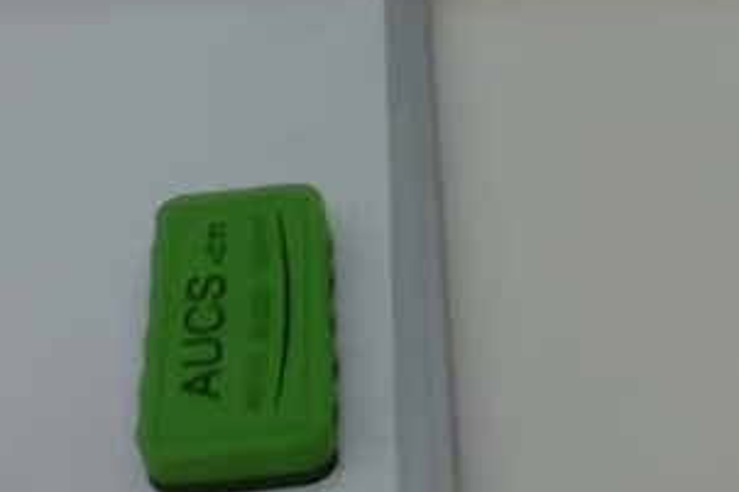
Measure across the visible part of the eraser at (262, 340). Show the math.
Real span ≈ 5.9 cm
Edges: (145, 340), (336, 340)
Span in the image = 336 − 145 = 191 px
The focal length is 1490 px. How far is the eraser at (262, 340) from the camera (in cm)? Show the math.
Depth = focal length × real span ÷ span in the image = 1490 × 5.9 ÷ 191 = 46.0 cm
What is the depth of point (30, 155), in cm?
55.1
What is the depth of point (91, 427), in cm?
46.4
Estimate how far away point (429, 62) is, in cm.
57.7
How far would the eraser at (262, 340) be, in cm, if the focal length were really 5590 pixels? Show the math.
Depth = focal length × real span ÷ span in the image = 5590 × 5.9 ÷ 191 = 172.7 cm
